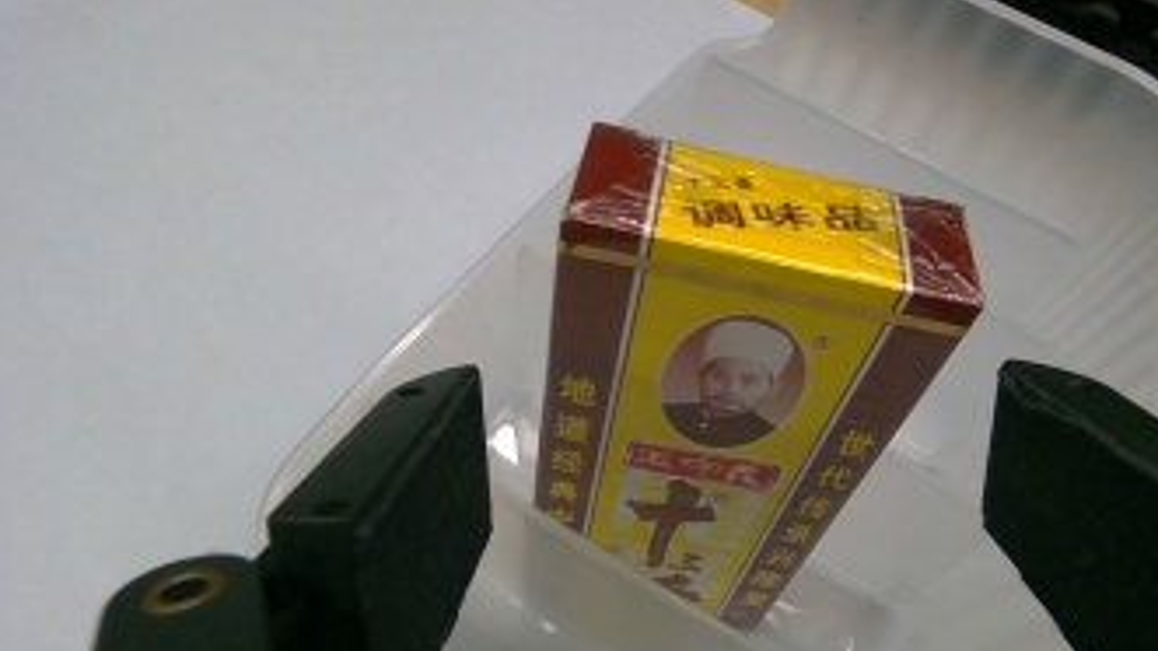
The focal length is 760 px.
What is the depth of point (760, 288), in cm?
11.0
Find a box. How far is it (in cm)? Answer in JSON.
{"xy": [771, 295], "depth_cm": 11.1}
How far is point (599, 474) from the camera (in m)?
0.147
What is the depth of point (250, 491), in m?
0.199
